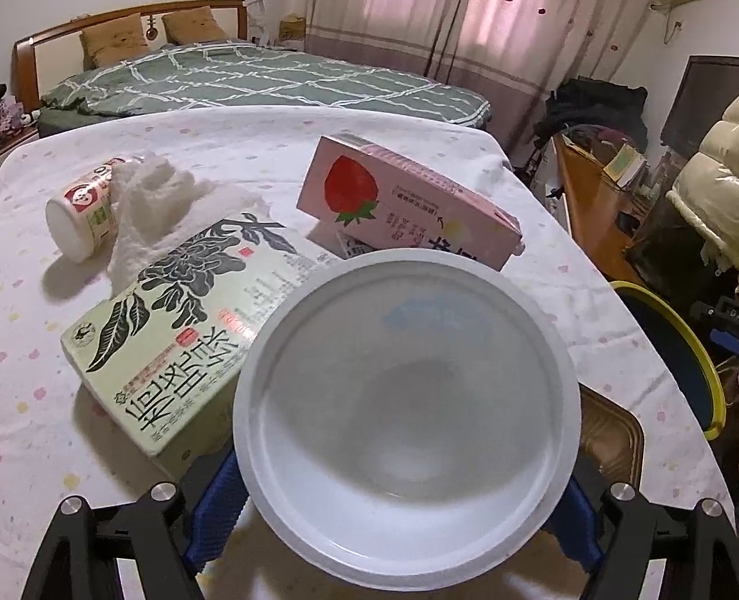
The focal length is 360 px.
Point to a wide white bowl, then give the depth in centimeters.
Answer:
(408, 407), 9.6 centimeters

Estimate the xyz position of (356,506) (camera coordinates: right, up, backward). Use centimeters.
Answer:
(-0.4, -5.4, -8.3)

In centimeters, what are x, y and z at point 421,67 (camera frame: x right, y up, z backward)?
(41.0, 197.5, -253.2)

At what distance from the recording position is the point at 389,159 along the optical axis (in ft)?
0.590

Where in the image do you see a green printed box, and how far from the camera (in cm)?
[181,337], 11.8 cm

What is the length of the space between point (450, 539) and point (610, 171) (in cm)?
190.0

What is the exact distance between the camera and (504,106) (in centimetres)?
241.5

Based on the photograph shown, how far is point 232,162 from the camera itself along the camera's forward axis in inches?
11.14

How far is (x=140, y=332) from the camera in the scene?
0.116 metres

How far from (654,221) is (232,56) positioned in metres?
2.426

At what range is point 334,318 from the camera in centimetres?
9.7

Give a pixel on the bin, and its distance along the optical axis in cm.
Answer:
(692, 350), 33.9 cm

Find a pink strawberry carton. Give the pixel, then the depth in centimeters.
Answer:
[402, 203], 17.9 centimeters

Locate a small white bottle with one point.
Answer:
(82,215)

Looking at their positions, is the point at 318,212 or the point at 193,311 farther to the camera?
the point at 318,212

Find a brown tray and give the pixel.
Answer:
[612, 436]

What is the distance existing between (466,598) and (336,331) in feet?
0.362

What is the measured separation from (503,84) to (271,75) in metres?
1.880

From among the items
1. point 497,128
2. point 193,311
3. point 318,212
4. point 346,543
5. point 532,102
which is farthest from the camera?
point 497,128

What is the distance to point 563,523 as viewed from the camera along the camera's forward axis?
0.068 meters

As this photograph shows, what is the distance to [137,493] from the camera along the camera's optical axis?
3.92 inches

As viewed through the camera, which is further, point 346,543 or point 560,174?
point 560,174

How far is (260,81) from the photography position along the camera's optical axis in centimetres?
131.6
